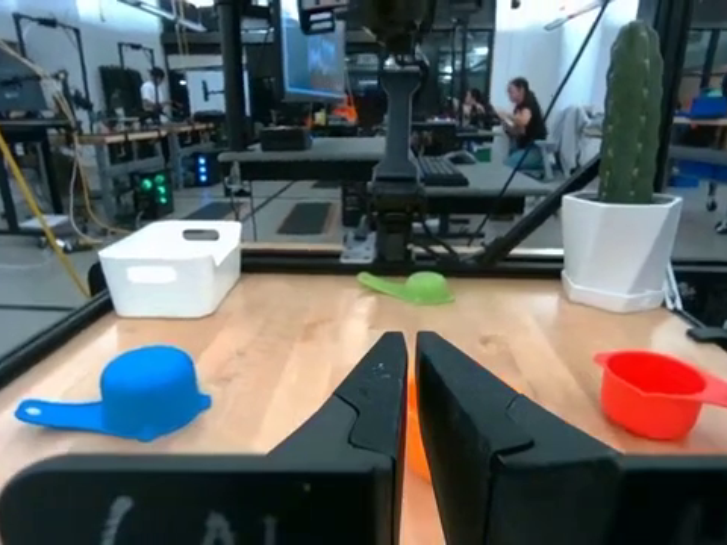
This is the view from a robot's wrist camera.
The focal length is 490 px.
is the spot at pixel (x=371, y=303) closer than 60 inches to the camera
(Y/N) Y
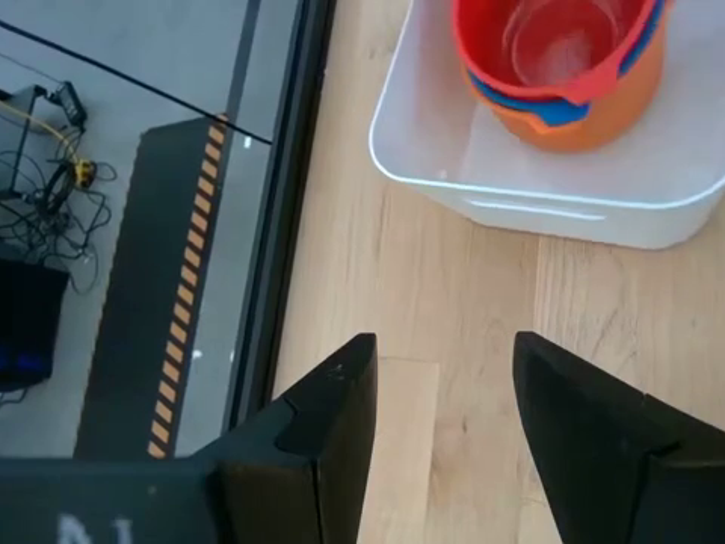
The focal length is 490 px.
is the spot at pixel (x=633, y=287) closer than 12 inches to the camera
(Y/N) Y
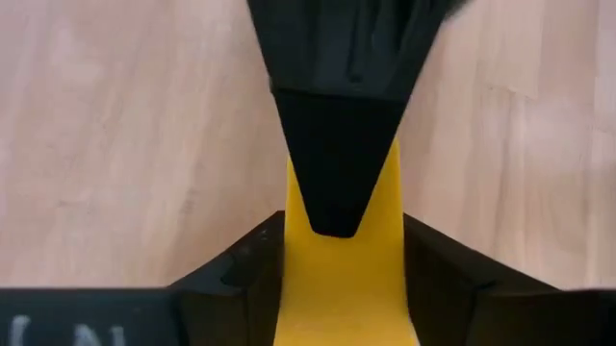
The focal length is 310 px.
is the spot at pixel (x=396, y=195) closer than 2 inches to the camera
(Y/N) N
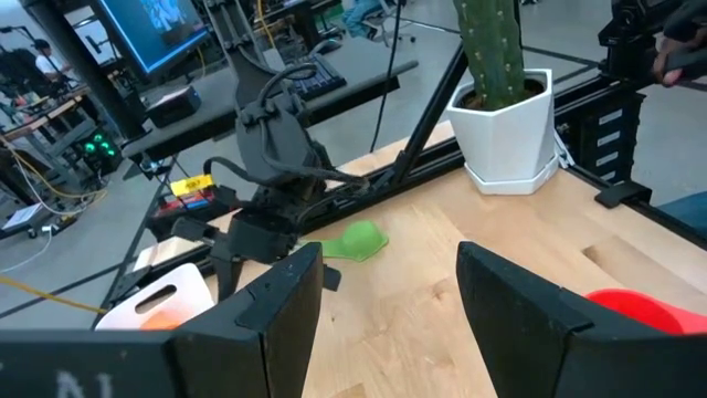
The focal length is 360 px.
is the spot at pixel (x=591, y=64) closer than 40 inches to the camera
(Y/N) N
